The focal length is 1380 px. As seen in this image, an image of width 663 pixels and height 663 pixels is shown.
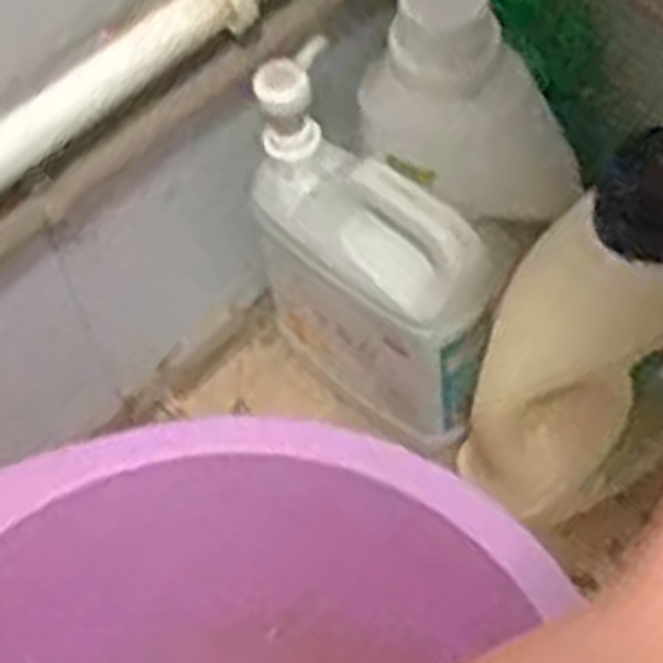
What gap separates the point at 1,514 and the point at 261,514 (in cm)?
12.8

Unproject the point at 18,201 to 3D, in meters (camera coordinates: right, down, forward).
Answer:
(-0.146, -0.060, 0.648)

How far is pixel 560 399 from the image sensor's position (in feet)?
2.295

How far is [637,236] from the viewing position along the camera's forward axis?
2.126ft

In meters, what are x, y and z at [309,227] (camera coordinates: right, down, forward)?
(-0.012, -0.055, 0.731)

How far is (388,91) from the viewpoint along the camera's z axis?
707mm

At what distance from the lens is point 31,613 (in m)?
0.657

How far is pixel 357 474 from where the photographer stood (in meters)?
0.703

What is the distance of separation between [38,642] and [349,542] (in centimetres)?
16.1

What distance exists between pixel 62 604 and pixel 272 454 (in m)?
0.124

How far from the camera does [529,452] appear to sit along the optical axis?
2.370 feet

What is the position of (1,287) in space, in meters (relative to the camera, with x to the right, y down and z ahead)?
(-0.166, -0.022, 0.700)

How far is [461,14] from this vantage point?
0.666 m

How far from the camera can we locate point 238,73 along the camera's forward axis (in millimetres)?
701

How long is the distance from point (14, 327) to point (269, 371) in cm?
20.0

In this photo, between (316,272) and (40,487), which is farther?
(316,272)

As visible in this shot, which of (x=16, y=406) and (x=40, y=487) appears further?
(x=16, y=406)

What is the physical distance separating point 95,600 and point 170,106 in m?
0.244

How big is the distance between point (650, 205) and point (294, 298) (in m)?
0.246

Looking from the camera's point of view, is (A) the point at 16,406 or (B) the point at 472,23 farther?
(A) the point at 16,406

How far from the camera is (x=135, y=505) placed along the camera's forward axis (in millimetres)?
670
